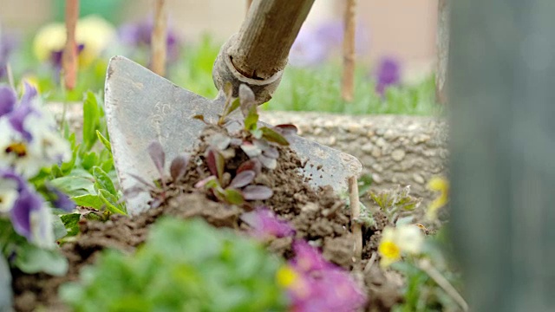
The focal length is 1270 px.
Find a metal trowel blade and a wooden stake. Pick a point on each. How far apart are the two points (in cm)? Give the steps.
Metal trowel blade: at (179, 131), depth ≈ 98.0 cm
Wooden stake: at (355, 217), depth ≈ 91.1 cm
Gap across the image ≈ 14.6 cm
Depth gap = 98.0 − 91.1 = 6.9 cm
Total distance = √(gap across the image² + depth gap²) = √(14.6² + 6.9²) = 16.1 cm
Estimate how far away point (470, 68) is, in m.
0.711
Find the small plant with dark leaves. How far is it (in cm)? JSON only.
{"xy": [245, 144], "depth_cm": 89.0}
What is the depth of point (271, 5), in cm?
90.4
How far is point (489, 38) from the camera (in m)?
0.705
